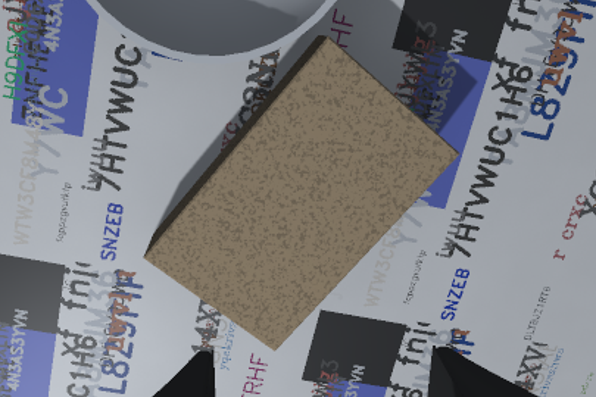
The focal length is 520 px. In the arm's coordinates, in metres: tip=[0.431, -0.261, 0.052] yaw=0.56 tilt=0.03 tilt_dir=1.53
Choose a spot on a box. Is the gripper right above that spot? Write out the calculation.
Box: pixel (299, 194)
Spot straight below the gripper: (287, 228)
Error right in the picture ≈ 0.005 m
Error up in the picture ≈ 0.015 m
Picture right, in the arm's axes = (cos(yaw), sin(yaw)) = (cos(0.56), sin(0.56)) = (0.847, 0.531)
Picture up, in the arm's axes = (-sin(yaw), cos(yaw)) = (-0.531, 0.847)
Move = error right × picture right + error up × picture up = 0.005 × (0.847, 0.531) + 0.015 × (-0.531, 0.847) = (-0.004, 0.015) m
New position = tip + move = (0.431, -0.261) + (-0.004, 0.015) = (0.427, -0.246) m
Distance to move = √((-0.004)² + 0.015²) = 0.016 m
Lined up (within 0.02 m)? 0.016 < 0.02, so yes
